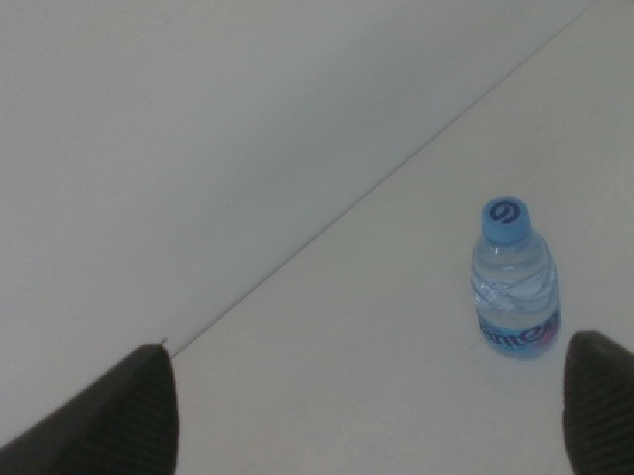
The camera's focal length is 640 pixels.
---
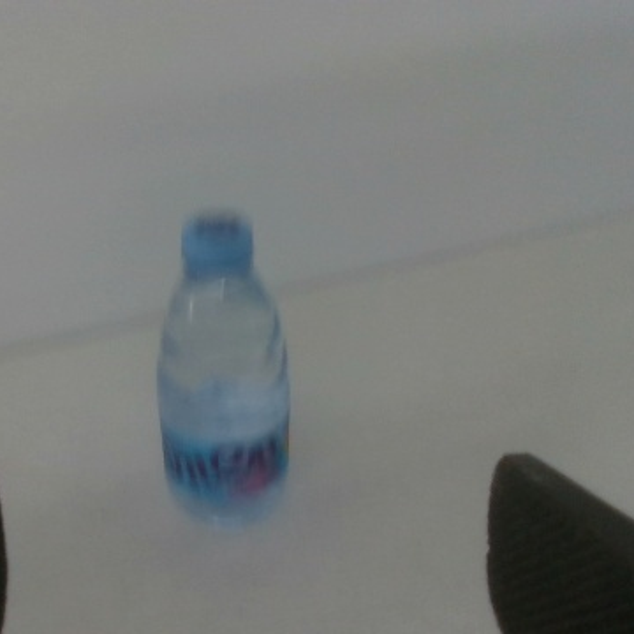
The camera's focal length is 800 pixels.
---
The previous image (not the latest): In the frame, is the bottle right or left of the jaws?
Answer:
right
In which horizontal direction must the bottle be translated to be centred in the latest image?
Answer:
right
